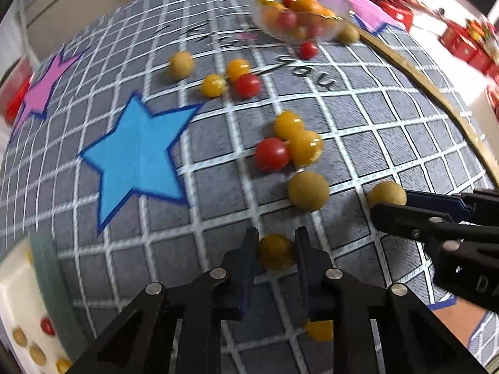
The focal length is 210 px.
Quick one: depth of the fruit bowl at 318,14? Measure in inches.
About 6.2 inches.

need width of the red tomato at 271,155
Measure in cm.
Around 2.2 centimeters across.

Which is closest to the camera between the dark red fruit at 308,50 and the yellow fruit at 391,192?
The yellow fruit sits closer.

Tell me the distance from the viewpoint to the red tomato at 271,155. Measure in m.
The red tomato at 271,155 sits about 0.135 meters away.

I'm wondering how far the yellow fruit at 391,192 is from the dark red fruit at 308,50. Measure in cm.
Straight line: 16.0 centimeters.

